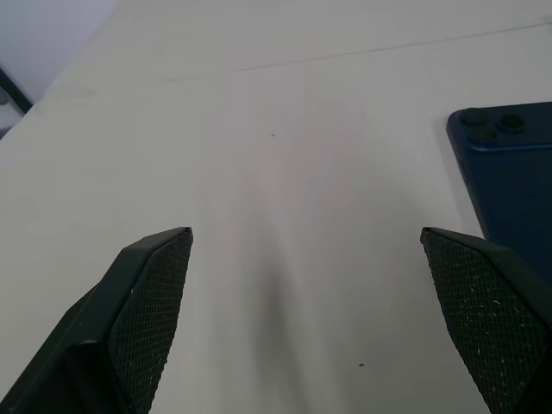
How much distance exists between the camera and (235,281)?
0.546 feet

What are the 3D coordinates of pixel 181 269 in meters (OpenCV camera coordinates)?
(-0.026, 0.017, 0.093)

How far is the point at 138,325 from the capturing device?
0.07 metres

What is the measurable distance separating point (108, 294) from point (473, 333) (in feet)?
0.25

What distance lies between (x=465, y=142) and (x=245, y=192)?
0.421 feet

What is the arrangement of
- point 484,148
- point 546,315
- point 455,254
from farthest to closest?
point 484,148 → point 455,254 → point 546,315

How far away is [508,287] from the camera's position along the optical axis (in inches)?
2.54

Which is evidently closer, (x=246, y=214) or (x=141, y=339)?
(x=141, y=339)

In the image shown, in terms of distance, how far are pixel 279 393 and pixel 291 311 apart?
0.03 meters

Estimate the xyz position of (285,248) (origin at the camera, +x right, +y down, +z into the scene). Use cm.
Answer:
(0.5, 2.0, 17.3)

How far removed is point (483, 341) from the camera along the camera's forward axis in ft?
0.23

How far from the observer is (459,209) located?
0.561 ft

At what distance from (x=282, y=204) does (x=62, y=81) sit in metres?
0.31

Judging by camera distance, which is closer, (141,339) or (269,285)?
(141,339)

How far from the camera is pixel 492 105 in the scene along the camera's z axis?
21.8cm

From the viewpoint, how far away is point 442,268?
0.09 meters

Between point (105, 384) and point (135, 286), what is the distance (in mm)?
17

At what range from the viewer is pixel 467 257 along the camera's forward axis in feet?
0.25

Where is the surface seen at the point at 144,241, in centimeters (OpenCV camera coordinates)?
(-3.2, 0.8, 8.2)

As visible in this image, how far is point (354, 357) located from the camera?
13.5 cm

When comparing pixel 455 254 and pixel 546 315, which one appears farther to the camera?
pixel 455 254

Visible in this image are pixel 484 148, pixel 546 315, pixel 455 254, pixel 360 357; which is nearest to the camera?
pixel 546 315

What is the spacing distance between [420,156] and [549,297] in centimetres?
15.1
